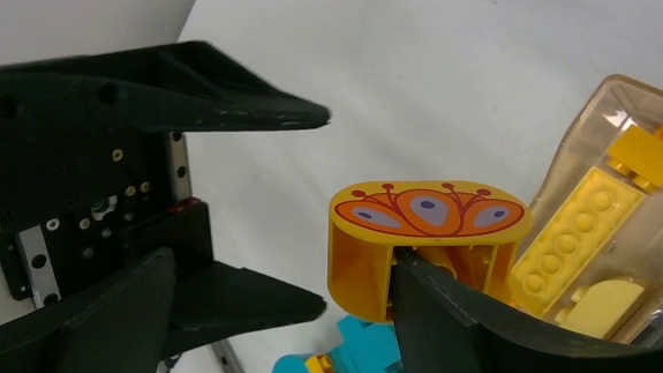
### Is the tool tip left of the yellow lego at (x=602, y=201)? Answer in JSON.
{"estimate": true}

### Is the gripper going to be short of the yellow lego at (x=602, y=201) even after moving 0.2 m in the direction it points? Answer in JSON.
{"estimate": false}

